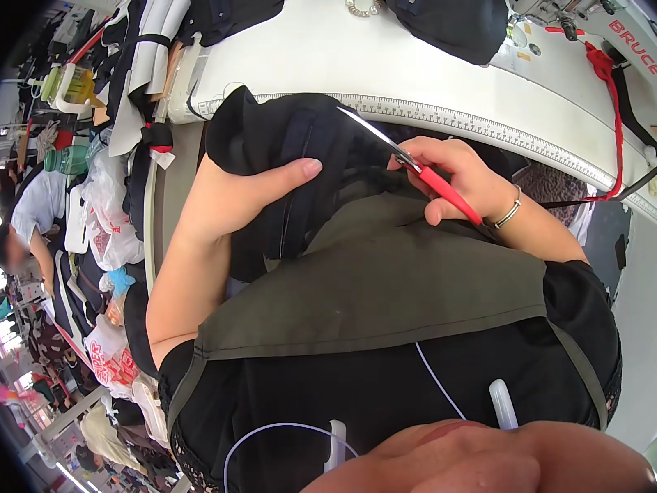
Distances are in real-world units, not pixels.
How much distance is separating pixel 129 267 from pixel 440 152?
2.217 feet

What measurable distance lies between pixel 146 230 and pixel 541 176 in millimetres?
1206

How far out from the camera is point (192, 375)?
0.178 metres

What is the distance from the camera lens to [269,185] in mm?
171

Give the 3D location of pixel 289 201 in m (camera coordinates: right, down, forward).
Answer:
(-0.032, -0.037, 0.202)

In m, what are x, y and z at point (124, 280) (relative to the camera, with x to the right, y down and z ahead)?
(-0.524, 0.082, 0.485)

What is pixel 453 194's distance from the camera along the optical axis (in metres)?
0.198

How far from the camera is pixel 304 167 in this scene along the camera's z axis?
175mm

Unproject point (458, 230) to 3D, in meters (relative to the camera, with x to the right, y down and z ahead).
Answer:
(0.173, -0.023, 0.307)

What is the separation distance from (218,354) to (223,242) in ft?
0.326

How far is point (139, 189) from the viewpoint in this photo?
37.6 centimetres

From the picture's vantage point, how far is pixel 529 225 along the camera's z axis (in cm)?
22.4

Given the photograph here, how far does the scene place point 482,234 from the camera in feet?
0.984

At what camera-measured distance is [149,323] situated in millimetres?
247

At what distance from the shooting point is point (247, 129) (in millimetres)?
141
